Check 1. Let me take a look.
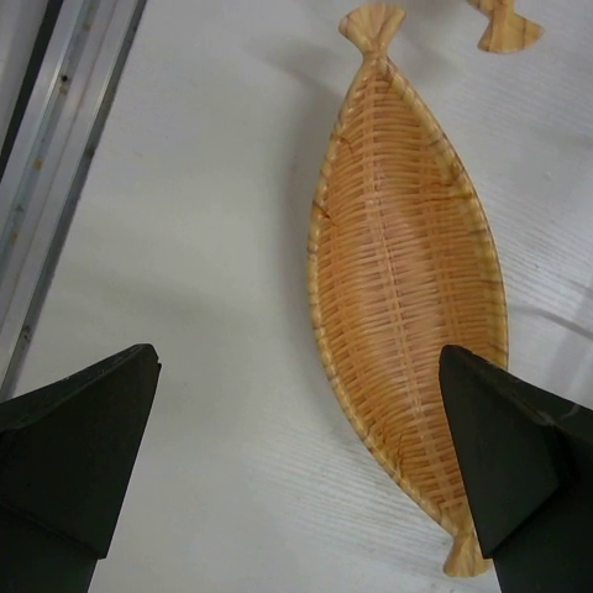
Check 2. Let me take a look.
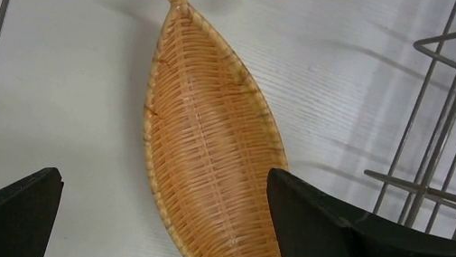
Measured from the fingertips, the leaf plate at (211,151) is 0.141 metres away.
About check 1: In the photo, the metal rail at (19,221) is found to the left of the gripper.
